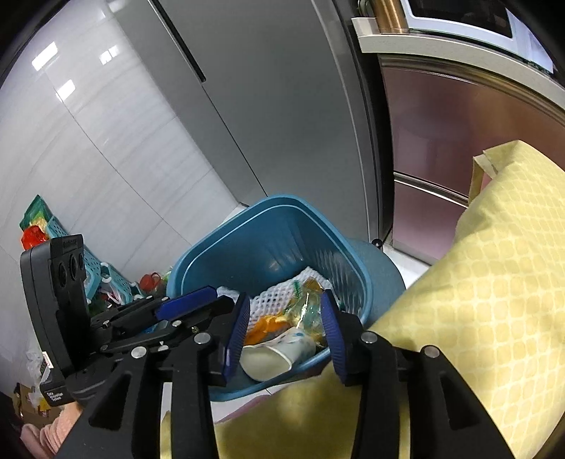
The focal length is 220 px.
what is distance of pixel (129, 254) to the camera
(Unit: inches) Maybe 37.5 in.
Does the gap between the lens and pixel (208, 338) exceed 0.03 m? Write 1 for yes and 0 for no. 1
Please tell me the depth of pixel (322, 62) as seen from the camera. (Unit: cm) Roughly 29.8 cm from the viewpoint.
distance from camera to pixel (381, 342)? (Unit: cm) Somewhere near 7.2 cm.
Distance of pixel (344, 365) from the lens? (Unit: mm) About 68 mm from the camera.
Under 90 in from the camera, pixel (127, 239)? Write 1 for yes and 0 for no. 1
